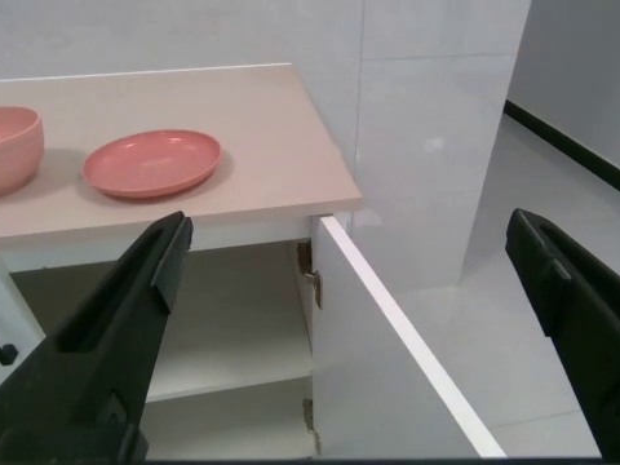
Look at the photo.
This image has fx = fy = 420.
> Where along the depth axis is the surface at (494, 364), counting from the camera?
About 116.0cm.
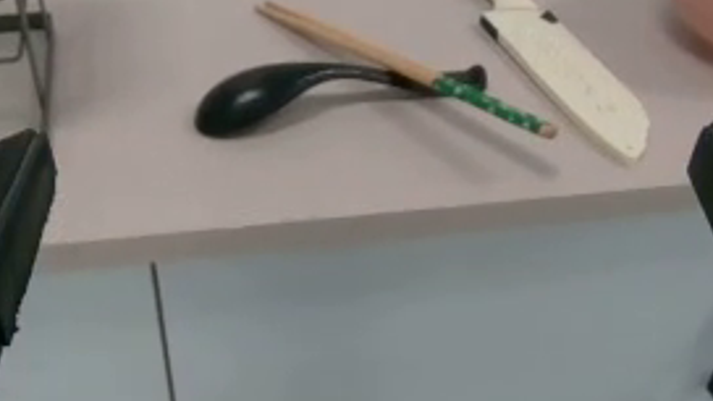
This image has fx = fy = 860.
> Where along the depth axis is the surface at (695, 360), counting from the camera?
About 55.2cm.
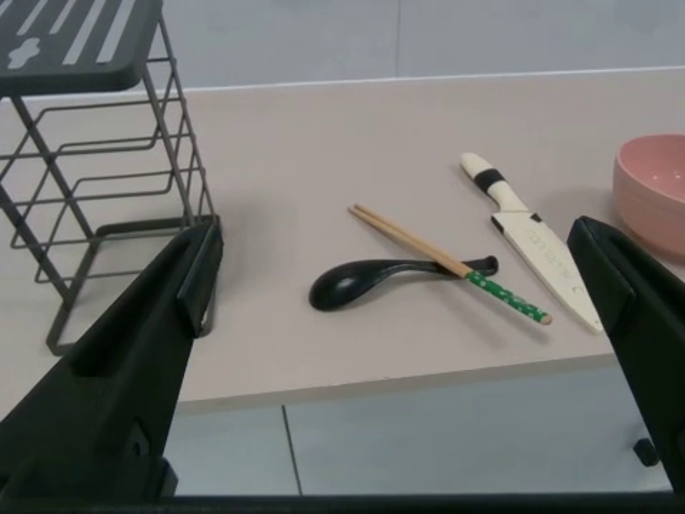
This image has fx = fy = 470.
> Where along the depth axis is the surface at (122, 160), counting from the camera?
About 59.0cm.
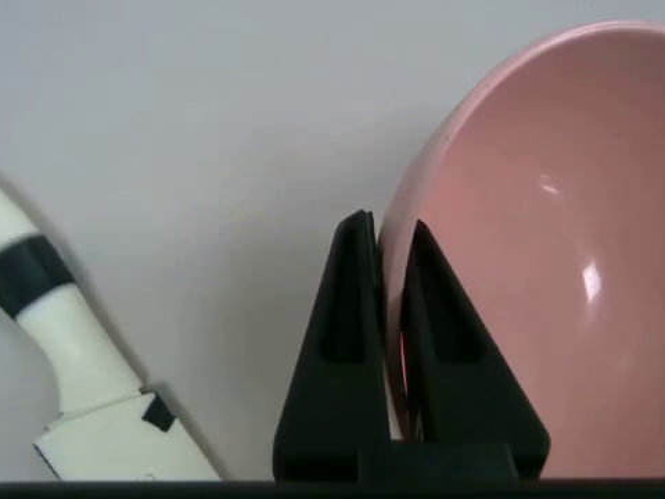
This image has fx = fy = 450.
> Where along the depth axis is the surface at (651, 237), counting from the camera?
About 15.6cm.
